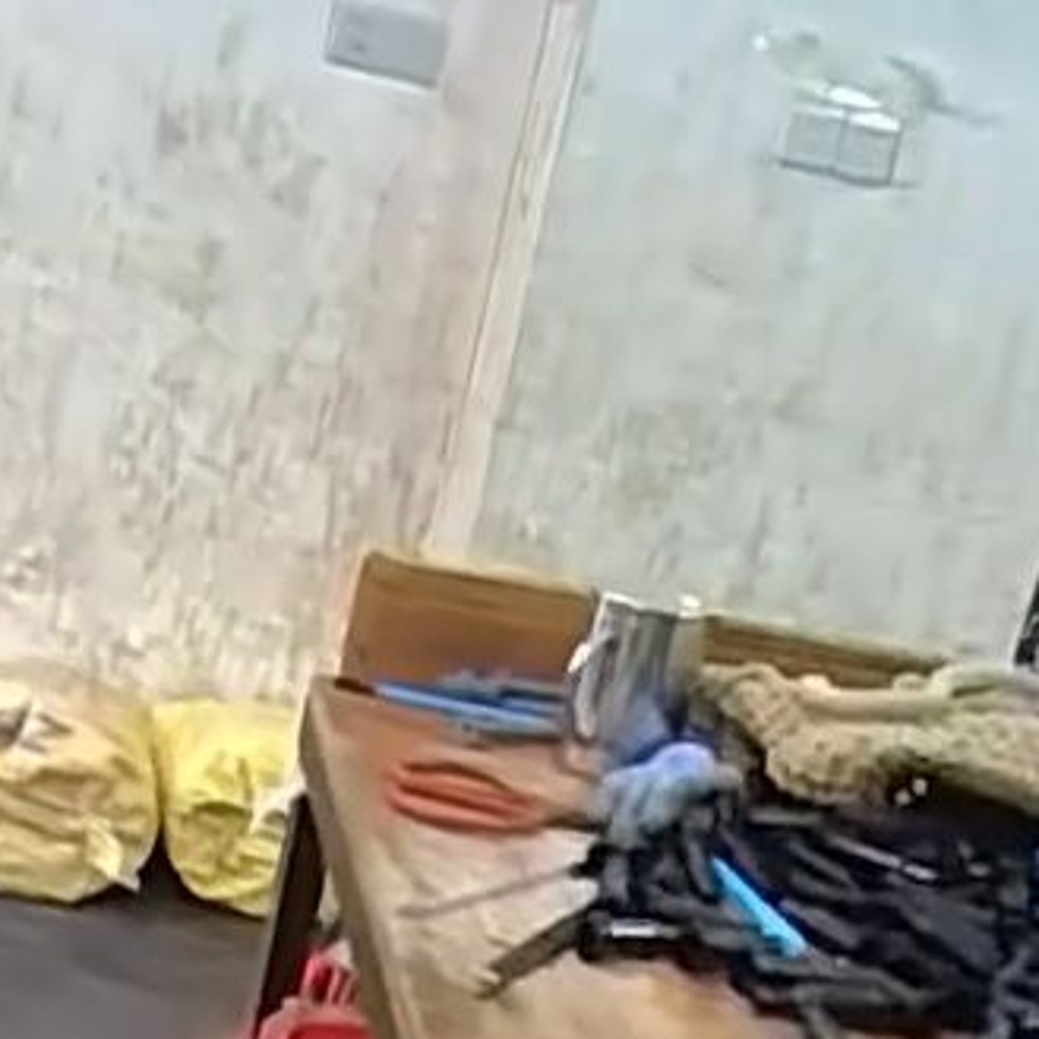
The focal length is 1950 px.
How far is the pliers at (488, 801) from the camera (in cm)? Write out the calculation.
Edges: (389, 782), (590, 823)
Real span across the view ≈ 11.8 cm
Span in the image = √((590 - 389)² + (823 - 782)²) = 205 px
Depth = focal length × real span / span in the image = 1950 × 11.8 / 205 = 112.2 cm
